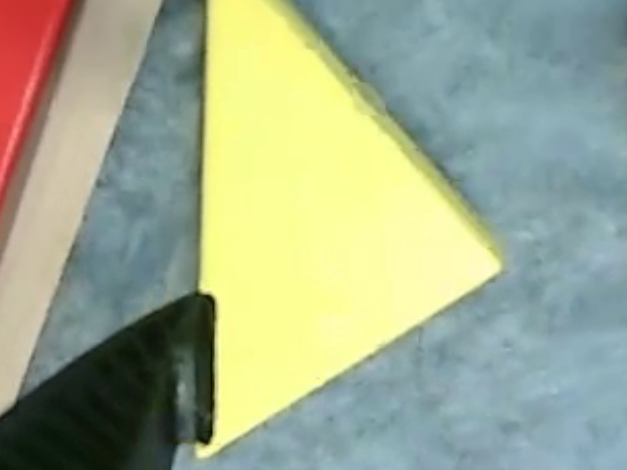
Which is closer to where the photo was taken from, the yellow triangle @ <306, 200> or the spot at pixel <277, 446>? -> yellow triangle @ <306, 200>
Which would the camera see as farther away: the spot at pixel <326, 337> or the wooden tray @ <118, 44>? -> spot at pixel <326, 337>
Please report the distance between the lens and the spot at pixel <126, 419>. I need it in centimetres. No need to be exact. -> 10
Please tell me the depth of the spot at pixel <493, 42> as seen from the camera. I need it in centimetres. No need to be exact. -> 14
